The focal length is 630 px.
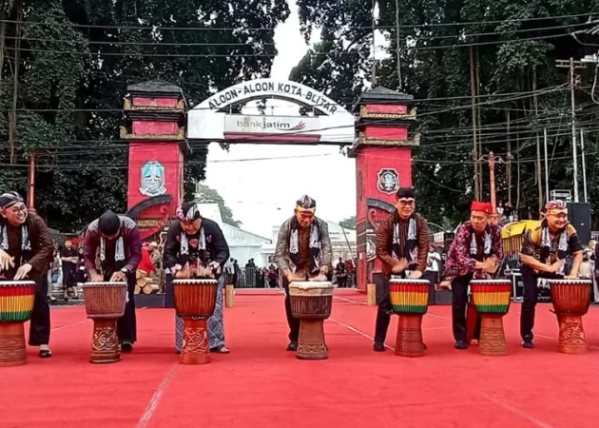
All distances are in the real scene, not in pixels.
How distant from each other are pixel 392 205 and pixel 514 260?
309 cm

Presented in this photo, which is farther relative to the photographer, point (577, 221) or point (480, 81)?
point (480, 81)

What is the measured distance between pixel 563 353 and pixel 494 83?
18766 mm

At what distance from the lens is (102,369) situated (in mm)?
4727

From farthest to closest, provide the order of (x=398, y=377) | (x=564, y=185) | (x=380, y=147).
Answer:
(x=564, y=185)
(x=380, y=147)
(x=398, y=377)

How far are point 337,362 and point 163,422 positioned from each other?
2113 millimetres

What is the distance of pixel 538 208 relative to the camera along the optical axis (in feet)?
70.5

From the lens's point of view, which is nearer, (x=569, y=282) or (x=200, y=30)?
(x=569, y=282)

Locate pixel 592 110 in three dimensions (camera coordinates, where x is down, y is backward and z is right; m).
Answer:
(-3.34, -20.44, 9.49)

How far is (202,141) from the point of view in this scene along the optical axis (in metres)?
16.2

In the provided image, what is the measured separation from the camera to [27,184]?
64.7 feet

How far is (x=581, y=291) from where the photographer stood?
18.5 ft

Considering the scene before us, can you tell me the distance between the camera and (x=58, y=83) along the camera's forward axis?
2052 cm

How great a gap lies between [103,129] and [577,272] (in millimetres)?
20346

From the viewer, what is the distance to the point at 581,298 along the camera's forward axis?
5633 mm

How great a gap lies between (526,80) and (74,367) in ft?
67.1

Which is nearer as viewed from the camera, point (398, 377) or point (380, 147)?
point (398, 377)

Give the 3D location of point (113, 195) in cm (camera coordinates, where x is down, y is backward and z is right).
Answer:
(-64, -2173, -639)

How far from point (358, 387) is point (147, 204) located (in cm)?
1137

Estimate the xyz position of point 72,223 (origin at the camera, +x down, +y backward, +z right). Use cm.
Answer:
(31, -2198, -789)

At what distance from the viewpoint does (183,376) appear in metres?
4.41

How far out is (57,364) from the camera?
4.99 m

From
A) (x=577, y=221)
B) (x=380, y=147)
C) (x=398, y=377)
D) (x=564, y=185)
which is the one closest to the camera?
(x=398, y=377)
